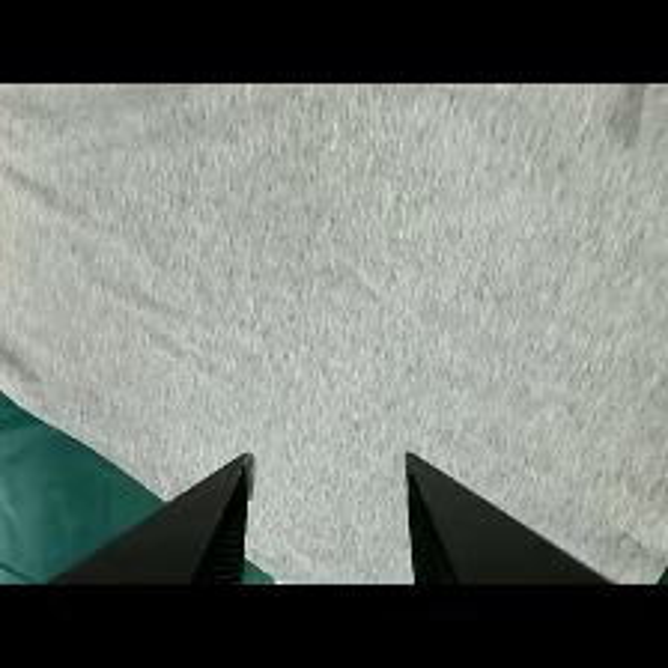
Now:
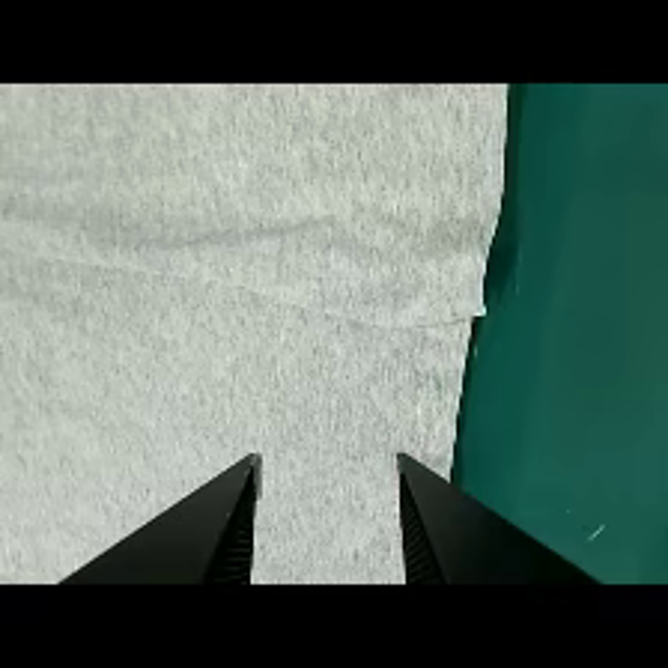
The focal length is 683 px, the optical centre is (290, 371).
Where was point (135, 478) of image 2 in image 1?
[315, 491]
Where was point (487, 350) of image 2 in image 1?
out of view
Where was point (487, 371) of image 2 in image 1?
out of view
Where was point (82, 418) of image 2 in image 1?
[271, 419]
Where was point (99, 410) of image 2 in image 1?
[292, 414]
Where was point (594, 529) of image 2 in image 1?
out of view
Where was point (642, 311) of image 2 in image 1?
out of view
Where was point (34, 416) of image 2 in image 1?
[225, 404]
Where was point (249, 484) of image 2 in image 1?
on the gripper
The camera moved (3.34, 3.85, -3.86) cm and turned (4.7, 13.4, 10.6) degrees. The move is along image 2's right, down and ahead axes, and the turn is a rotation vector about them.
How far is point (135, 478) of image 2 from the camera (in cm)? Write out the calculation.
In image 1: (315, 491)
Lens distortion: small
Corrected for the turn = (315, 491) rotated by (-4.7, -13.4, -10.6) degrees = (181, 560)
Disparity in y = 560 − 478 = 82 px
Pixels from centre = 560 − 371 = 189 px
Depth = (focal length × move down − pixels from centre × move ahead) / disparity = (683 × 3.85 − 189 × (-3.86)) / 82 = (2629.55 − (-729.54)) / 82 = 3359.09 / 82 = 41.0 cm
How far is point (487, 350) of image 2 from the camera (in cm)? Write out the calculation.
In image 1: out of view, so can't triangulate
Estimated depth ≈ 33.7 cm
